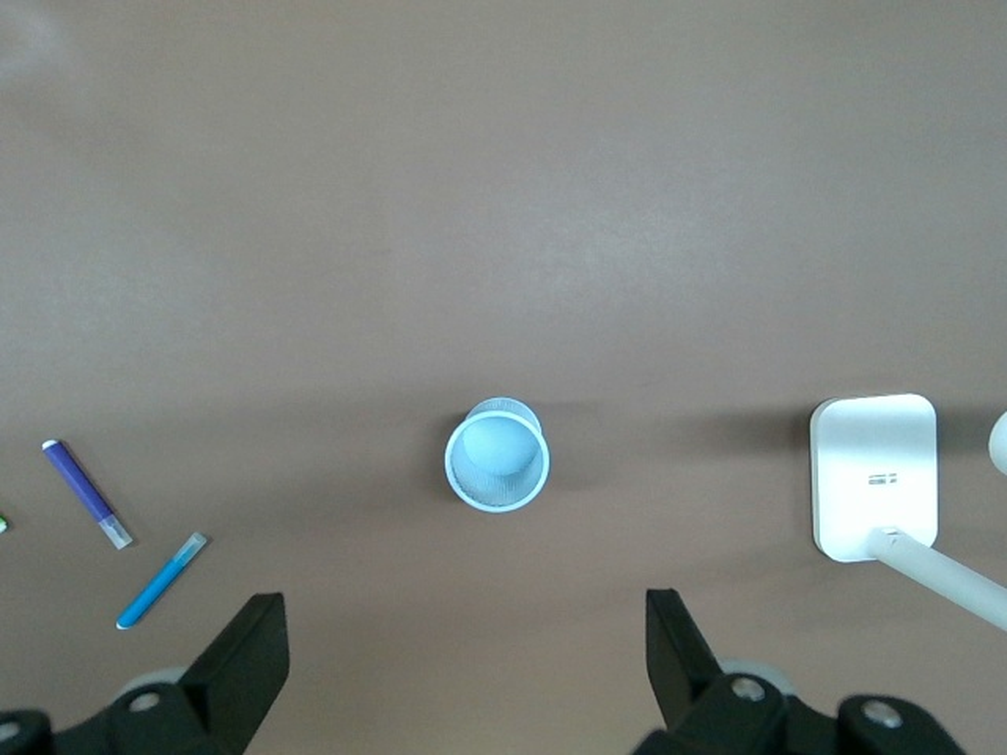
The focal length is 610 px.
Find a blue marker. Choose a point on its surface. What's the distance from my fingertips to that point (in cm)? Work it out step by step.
Where the fingertips would meet: pixel (467, 601), depth ≈ 16.4 cm
Blue marker: pixel (164, 581), depth ≈ 63.0 cm
Forward = object depth - fingertip depth = 63.0 - 16.4 = 46.6 cm
Right of the fingertips ≈ -34.7 cm
Down from the fingertips ≈ 15.0 cm
Straight-line distance = sqrt(forward^2 + right^2 + down^2) = sqrt(46.6^2 + (-34.7)^2 + 15.0^2) = 60.0 cm
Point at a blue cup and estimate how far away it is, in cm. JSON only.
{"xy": [497, 455], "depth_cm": 60.2}
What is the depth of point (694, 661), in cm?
11.5
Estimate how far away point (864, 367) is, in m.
0.597
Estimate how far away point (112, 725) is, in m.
0.098
